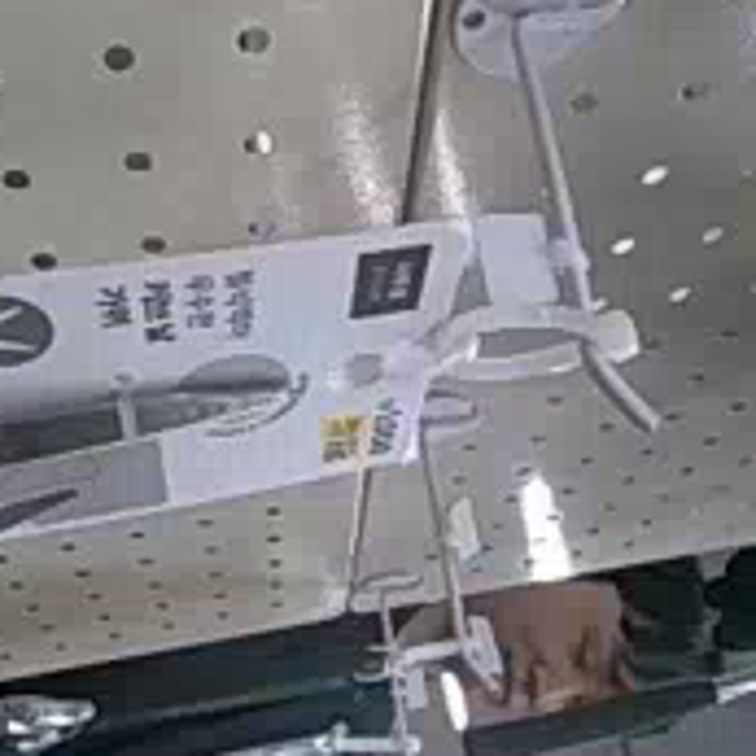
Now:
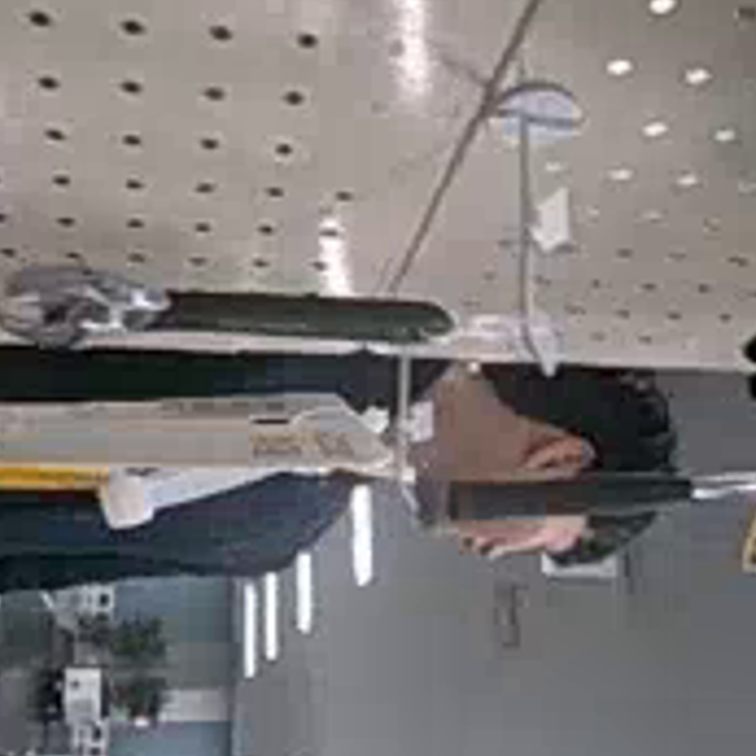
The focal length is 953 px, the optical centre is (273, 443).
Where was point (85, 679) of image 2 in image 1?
out of view
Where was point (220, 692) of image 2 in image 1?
out of view
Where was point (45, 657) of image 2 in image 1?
out of view
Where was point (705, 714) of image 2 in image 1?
out of view
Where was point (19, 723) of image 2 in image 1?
out of view
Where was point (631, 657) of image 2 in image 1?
out of view
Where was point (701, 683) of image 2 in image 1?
out of view
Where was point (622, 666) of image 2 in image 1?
out of view
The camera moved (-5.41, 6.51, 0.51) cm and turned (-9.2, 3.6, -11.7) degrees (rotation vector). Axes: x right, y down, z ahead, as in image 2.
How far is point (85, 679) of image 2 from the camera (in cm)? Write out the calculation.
Same point in image 1: out of view, so can't triangulate
Depth ≈ 748.3 cm
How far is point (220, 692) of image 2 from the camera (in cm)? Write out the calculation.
Same point in image 1: out of view, so can't triangulate
Depth ≈ 778.3 cm
